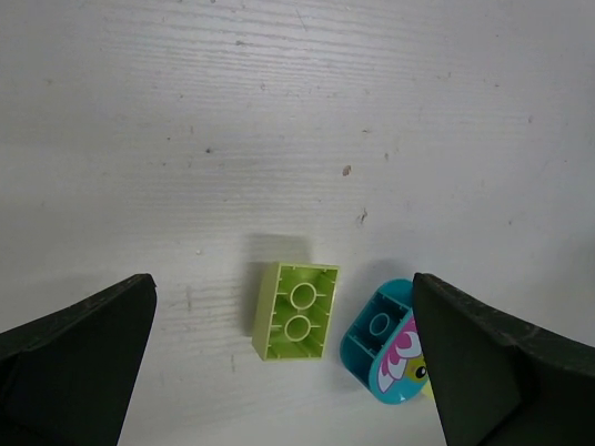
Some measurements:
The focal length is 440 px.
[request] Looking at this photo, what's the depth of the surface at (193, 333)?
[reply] 0.206 m.
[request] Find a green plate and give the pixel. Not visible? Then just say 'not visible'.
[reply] not visible
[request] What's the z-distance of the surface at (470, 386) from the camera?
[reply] 0.100 m.
